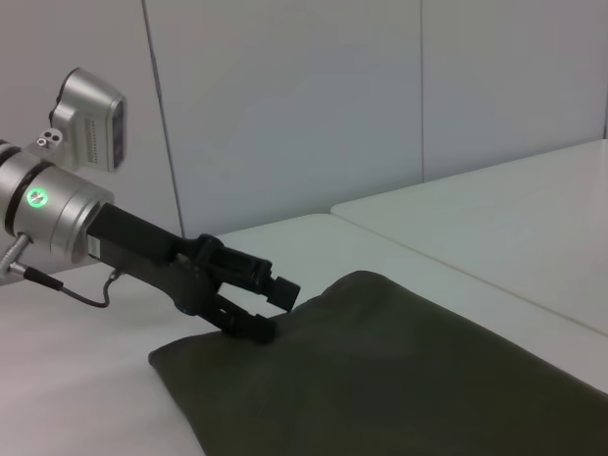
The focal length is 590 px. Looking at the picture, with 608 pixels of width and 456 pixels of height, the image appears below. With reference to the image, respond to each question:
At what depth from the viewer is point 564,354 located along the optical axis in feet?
1.427

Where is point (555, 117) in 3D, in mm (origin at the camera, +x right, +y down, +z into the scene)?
(435, -192, 1031)

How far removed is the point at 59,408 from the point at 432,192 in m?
0.598

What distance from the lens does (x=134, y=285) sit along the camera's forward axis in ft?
2.088

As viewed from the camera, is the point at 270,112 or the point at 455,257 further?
the point at 270,112

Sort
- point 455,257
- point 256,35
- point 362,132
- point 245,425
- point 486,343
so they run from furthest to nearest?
point 362,132 > point 256,35 > point 455,257 > point 486,343 > point 245,425

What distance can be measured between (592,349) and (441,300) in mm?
134

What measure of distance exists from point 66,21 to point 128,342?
1.186 ft

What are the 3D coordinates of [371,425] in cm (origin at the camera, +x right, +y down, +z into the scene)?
(4.2, 12.5, 37.7)

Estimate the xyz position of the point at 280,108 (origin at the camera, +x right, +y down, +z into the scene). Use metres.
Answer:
(-0.031, -0.159, 0.791)

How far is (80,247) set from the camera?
45.2cm

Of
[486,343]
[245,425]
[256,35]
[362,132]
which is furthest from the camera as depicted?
[362,132]

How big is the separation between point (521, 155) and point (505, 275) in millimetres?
509

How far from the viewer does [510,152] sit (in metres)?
1.010

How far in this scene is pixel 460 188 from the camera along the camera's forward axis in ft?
2.890

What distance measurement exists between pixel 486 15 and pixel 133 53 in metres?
0.533

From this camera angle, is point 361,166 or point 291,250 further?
point 361,166

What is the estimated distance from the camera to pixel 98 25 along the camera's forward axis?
662 mm

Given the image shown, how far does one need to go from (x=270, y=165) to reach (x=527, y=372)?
18.74 inches

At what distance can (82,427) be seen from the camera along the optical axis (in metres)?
0.409

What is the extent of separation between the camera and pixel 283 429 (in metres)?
0.380

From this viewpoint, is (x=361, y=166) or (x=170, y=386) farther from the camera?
(x=361, y=166)

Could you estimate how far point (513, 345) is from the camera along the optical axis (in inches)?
17.81
